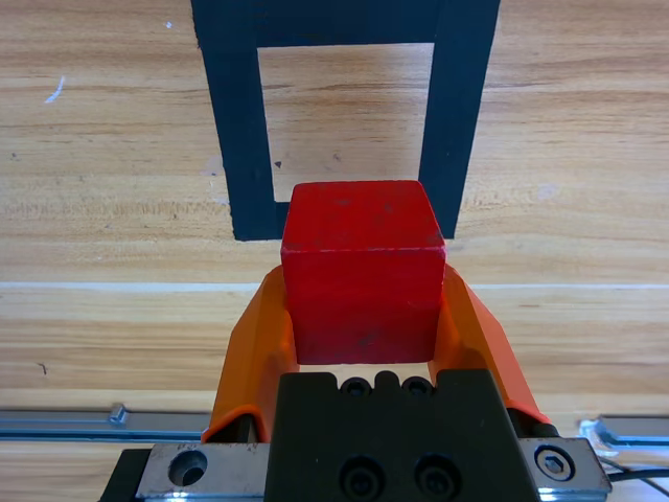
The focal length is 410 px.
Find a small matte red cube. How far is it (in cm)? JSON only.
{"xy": [363, 248], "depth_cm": 9.7}
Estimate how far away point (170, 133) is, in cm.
16.4
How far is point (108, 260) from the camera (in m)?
0.203
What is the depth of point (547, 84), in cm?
14.9
